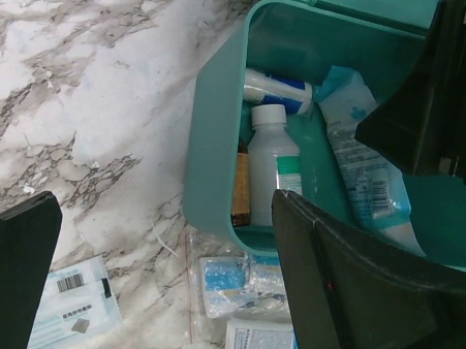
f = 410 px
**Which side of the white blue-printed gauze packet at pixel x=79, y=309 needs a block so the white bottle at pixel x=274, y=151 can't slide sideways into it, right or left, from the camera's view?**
right

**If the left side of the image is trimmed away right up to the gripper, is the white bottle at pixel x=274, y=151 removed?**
no

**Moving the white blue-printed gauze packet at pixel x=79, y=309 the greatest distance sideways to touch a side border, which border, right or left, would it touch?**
right

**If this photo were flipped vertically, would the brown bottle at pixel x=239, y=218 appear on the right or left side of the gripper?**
right

